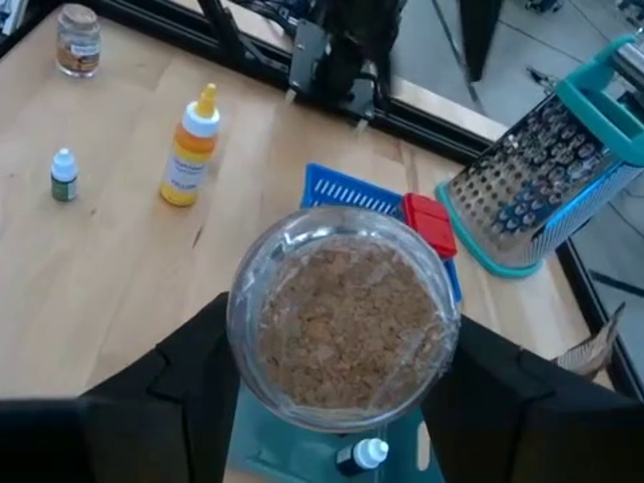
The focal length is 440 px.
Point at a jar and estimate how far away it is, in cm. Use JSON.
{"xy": [78, 35], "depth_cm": 42.2}
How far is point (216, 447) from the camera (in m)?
0.08
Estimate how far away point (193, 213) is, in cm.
40.2
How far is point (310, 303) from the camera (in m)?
0.07
